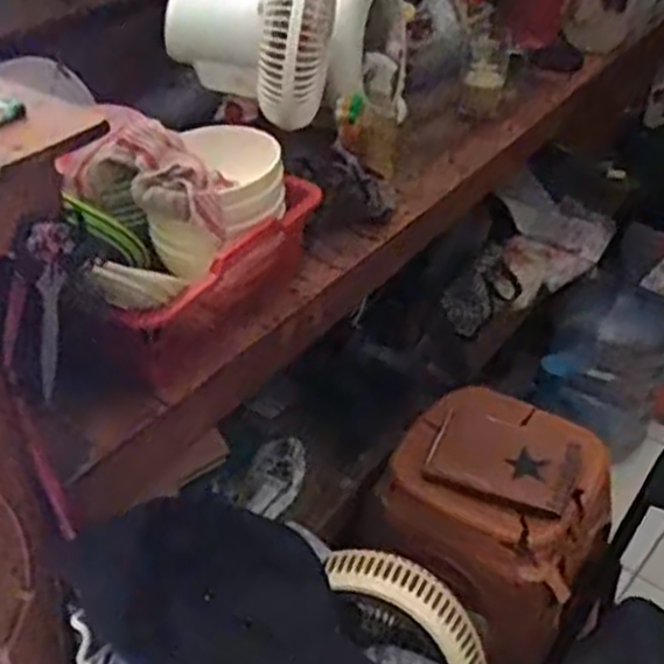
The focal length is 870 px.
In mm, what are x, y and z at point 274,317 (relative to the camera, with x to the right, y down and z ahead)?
(-63, -16, 954)

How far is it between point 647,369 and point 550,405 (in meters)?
0.253

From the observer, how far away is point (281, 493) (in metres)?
1.179

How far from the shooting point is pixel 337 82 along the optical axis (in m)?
1.135

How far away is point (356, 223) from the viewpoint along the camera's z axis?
107.4 centimetres

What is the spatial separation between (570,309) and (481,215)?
0.319 meters

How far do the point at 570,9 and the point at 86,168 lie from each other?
106.5 centimetres

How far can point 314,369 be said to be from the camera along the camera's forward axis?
4.234ft

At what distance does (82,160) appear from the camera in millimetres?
899

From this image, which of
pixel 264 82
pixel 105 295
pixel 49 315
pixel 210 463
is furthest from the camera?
pixel 210 463

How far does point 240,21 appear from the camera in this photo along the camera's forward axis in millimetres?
959

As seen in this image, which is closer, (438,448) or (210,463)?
(210,463)

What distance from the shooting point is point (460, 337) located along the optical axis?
1567 mm

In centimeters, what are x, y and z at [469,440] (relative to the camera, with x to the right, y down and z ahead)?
(20.2, 15.9, 126.7)

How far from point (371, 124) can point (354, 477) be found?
50.6 cm

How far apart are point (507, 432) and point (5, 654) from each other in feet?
2.459

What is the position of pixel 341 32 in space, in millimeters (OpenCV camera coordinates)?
(12, -384, 1098)

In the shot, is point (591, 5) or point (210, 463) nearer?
point (210, 463)

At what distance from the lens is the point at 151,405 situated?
0.817 m

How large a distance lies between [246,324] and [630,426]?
3.981 ft

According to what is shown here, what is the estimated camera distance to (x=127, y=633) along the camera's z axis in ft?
2.156

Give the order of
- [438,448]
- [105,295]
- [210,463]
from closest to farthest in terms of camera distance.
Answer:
[105,295], [210,463], [438,448]
